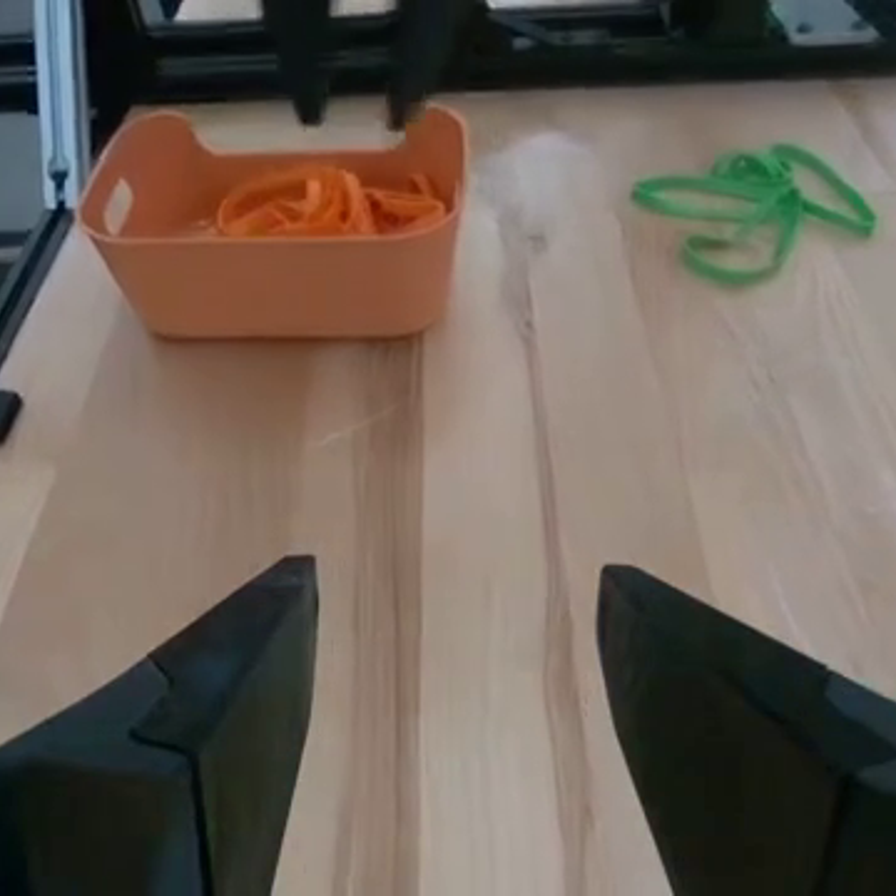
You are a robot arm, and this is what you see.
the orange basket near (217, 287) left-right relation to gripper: Left
